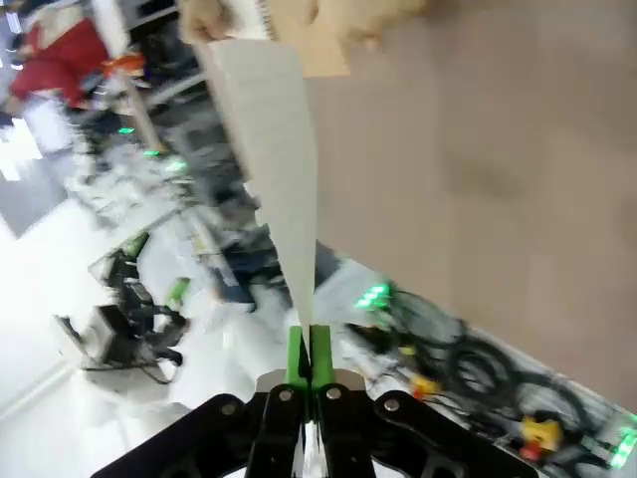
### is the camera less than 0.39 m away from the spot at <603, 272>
Yes.

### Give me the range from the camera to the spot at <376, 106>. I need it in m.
I'd estimate 0.367 m.

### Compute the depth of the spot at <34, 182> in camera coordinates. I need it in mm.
The depth is 3396 mm.

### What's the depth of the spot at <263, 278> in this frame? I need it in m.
About 3.875 m from the camera.

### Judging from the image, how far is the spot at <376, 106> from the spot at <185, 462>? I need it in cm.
Straight line: 37.0 cm.

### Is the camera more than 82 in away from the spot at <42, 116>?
Yes.

